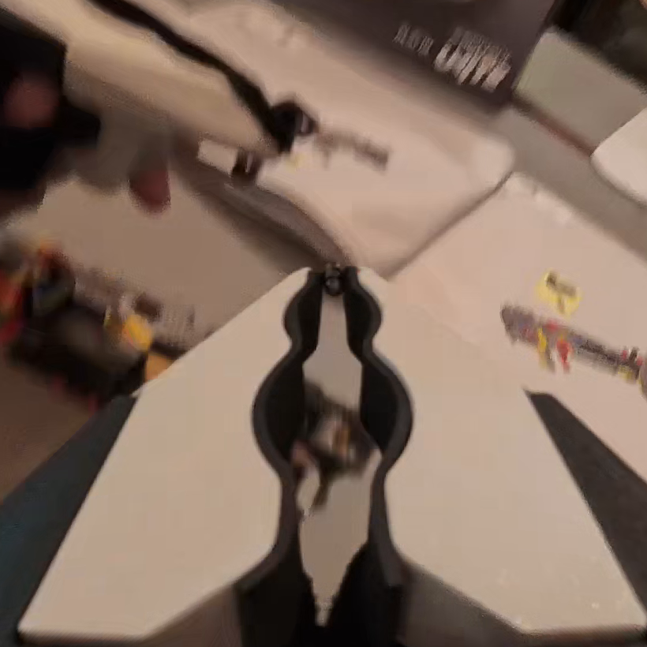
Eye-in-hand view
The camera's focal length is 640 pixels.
Tell me the distance from the camera to the partly built lego model at pixel (x=72, y=331).
1: 56.9 cm
2: 29.0 cm
=> 2: 29.0 cm
Looking at this photo, what's the depth of point (x=228, y=249)?
1: 75.7 cm
2: 35.1 cm
=> 2: 35.1 cm
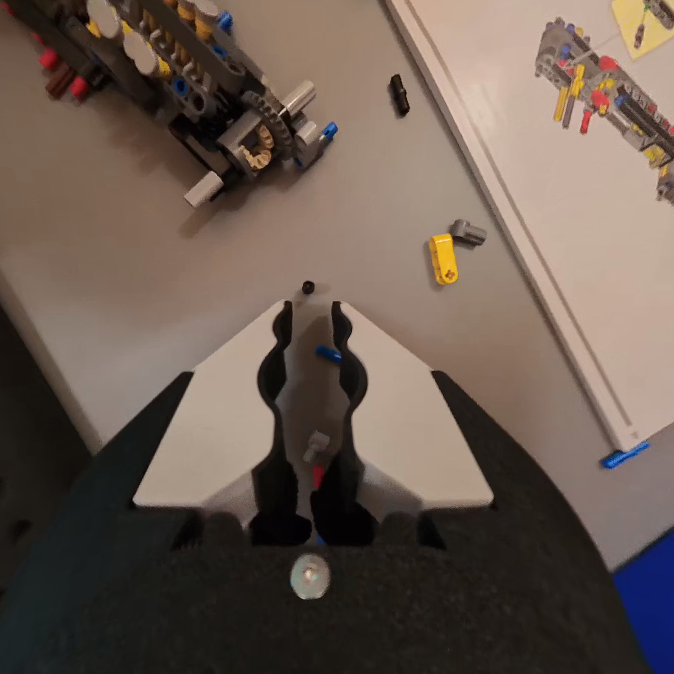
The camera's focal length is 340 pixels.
Tell me the distance from the camera to the small black pin at pixel (x=307, y=286).
1: 8.4 cm
2: 15.6 cm
=> 2: 15.6 cm
Looking at this photo, what's the depth of the grey connector at pixel (x=468, y=232)?
1: 37.1 cm
2: 55.6 cm
3: 24.8 cm
4: 16.5 cm
=> 4: 16.5 cm
